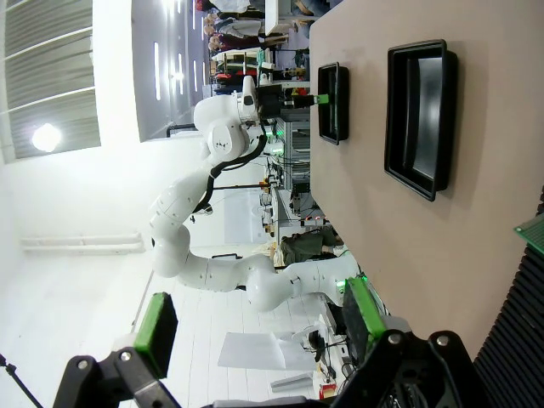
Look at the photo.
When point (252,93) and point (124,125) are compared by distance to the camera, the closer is point (252,93).
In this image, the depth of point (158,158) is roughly 4.18 m.
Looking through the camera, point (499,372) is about 0.21 m away.
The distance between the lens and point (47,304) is 3.07 m.
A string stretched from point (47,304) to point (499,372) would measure 4.37 m.
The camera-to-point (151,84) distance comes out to 4.40 m.
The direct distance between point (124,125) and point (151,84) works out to 0.99 m.
